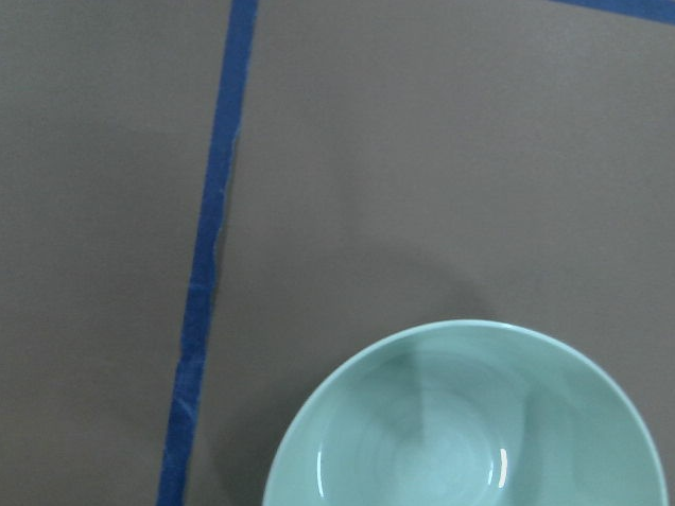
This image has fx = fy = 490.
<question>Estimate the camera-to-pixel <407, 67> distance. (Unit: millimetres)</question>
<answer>188</answer>
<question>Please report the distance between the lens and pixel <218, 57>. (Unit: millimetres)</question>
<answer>184</answer>
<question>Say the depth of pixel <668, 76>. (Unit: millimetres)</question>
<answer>194</answer>
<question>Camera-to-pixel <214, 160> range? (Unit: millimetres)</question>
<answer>183</answer>
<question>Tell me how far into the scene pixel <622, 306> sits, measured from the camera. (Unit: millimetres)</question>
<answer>190</answer>
